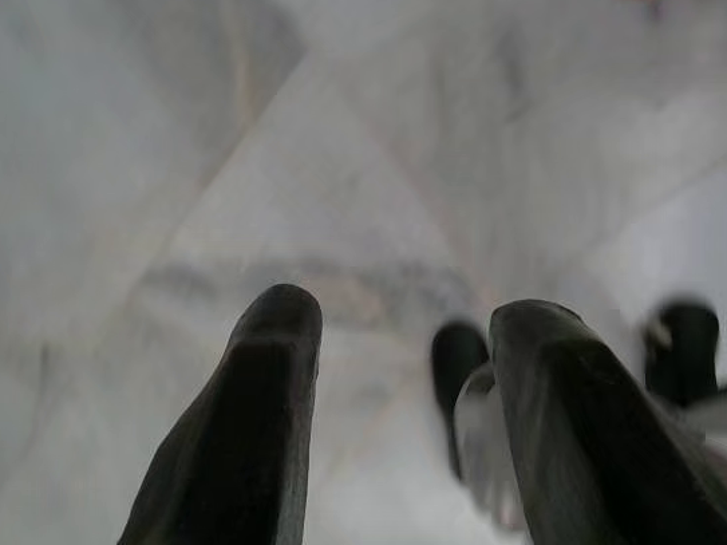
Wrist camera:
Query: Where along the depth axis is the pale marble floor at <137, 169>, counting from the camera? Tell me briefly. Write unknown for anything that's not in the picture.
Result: Maybe 64.0 cm.
